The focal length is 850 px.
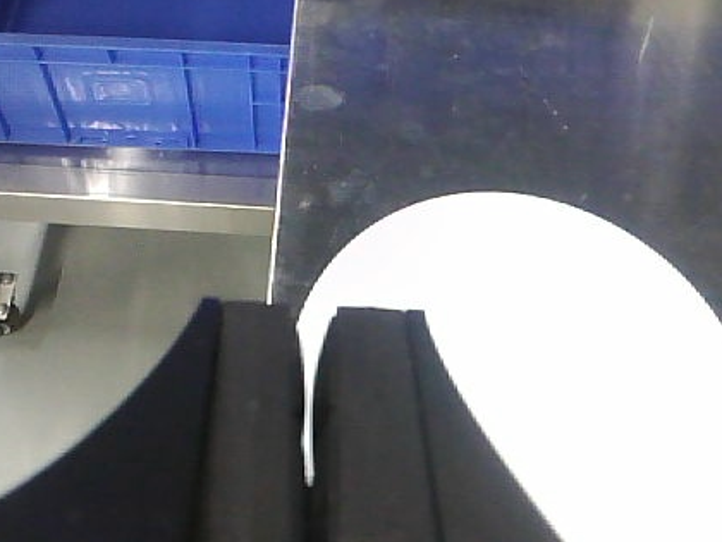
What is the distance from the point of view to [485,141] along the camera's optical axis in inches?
17.21

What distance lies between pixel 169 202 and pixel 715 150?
568mm

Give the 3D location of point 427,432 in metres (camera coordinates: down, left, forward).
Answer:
(0.017, -0.007, 0.093)

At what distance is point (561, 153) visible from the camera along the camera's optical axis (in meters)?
0.437

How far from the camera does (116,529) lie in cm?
7.0

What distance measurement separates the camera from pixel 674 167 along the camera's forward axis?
0.436m

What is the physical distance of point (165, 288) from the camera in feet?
4.260

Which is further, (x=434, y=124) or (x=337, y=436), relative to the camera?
(x=434, y=124)

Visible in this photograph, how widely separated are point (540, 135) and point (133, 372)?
910mm

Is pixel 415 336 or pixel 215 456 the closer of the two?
pixel 215 456

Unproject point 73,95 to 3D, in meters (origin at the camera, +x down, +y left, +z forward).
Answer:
(-0.175, 0.288, 0.825)

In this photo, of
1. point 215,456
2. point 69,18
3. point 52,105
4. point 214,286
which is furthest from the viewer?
point 214,286

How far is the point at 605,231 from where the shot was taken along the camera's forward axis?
394 mm

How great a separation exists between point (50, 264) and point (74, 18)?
447 mm

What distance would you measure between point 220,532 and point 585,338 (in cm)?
33.3

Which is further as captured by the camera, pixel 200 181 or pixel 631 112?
pixel 200 181

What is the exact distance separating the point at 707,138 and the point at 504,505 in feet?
1.334

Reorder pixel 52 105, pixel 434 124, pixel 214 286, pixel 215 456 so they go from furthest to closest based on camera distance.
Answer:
pixel 214 286, pixel 52 105, pixel 434 124, pixel 215 456

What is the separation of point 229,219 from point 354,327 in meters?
0.796

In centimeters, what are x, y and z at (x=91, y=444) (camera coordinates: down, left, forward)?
(1.7, 2.6, 8.3)

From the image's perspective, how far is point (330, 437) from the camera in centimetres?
9.2

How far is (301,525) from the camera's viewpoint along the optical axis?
8.3 cm

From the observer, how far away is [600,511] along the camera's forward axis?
1.174 feet
